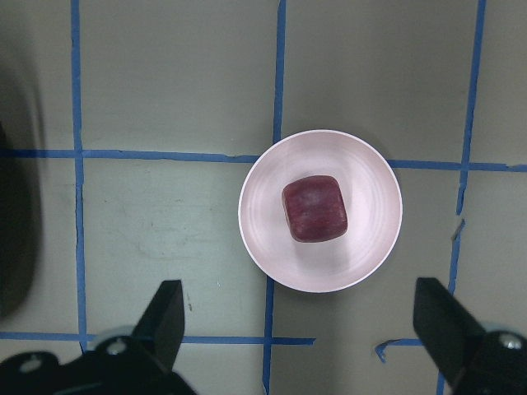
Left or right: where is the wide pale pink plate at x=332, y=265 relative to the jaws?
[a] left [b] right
[b] right

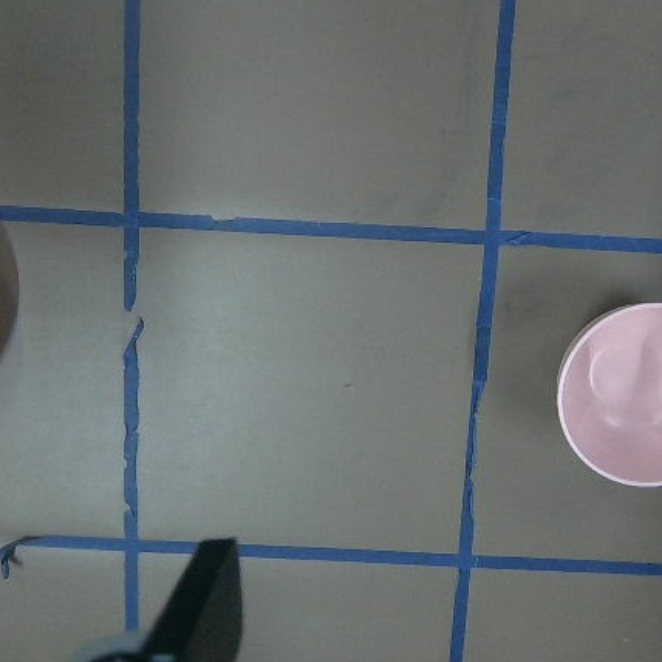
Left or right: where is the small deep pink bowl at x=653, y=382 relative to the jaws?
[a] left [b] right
[b] right

